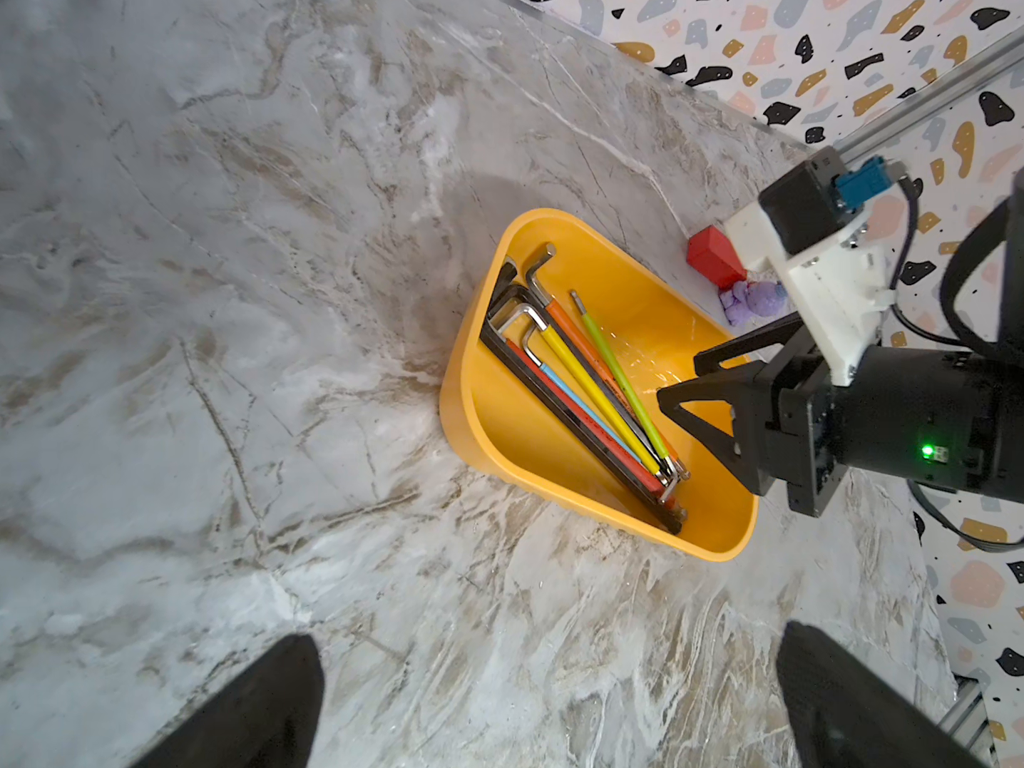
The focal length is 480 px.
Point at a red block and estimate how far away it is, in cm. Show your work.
Pixel: (713, 259)
Edge pixels: (698, 232), (727, 287)
Size in pixels = sqrt((727 - 698)**2 + (287 - 232)**2) = 62 px
Physical size ~ 5.9 cm
Distance from the camera = focal length * physical size / size in pixels = 480 * 5.9 / 62 = 45.7 cm
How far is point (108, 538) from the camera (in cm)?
20.6
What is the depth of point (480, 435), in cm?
24.0
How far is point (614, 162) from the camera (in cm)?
43.9
